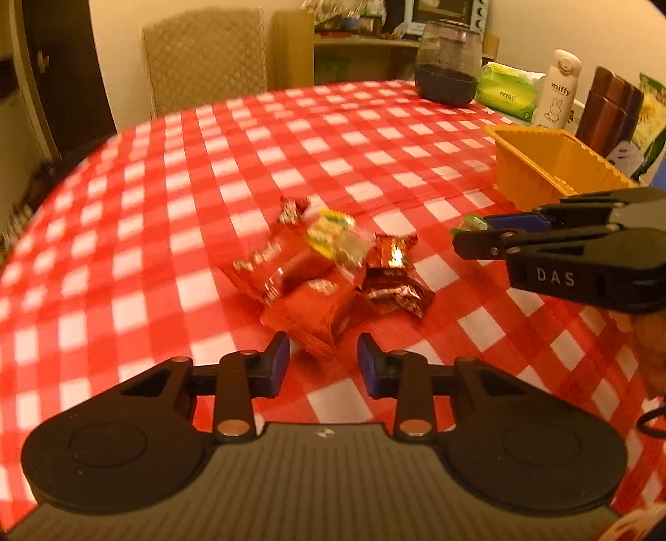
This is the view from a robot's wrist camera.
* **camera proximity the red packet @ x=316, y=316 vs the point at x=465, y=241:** the red packet @ x=316, y=316
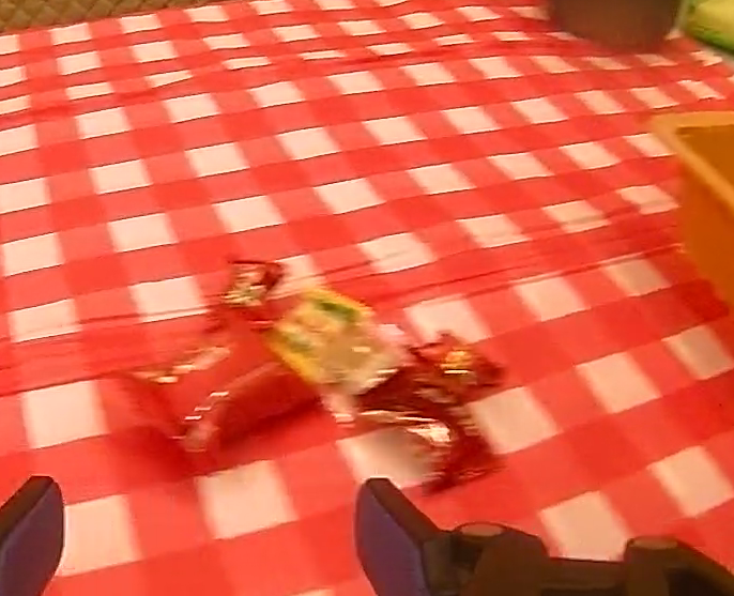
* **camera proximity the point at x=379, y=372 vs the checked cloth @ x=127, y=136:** the point at x=379, y=372
